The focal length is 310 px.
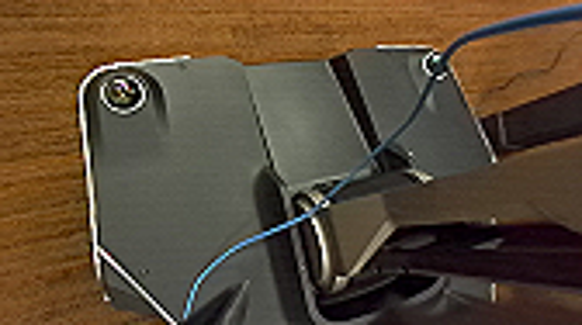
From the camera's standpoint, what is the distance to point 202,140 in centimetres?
42.6

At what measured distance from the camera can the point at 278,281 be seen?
0.38 m

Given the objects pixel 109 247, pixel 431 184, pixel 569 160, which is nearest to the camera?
pixel 569 160

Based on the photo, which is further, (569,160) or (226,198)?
(226,198)

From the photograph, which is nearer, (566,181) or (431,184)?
(566,181)

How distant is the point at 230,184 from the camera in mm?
414

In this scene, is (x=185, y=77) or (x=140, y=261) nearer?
(x=140, y=261)

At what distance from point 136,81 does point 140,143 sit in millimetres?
84

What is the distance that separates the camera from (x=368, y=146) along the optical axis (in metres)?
0.53

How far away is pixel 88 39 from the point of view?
2.251ft

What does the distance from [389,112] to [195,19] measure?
0.51m

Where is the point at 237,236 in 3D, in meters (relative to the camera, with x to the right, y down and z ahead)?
(-0.067, 0.093, 0.392)

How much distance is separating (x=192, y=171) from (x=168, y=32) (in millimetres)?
474

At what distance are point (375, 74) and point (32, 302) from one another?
742 mm

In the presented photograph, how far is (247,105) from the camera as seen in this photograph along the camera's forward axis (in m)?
0.46

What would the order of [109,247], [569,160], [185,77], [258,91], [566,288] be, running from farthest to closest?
[258,91]
[185,77]
[109,247]
[566,288]
[569,160]

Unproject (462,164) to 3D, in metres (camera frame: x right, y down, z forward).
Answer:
(0.303, 0.003, 0.554)

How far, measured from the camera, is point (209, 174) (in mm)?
413

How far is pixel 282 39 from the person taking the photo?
74.6 cm

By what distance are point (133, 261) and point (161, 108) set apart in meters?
0.20

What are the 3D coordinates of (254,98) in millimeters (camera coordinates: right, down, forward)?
(-59, -105, 513)

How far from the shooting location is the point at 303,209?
371 mm

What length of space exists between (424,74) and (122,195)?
541mm
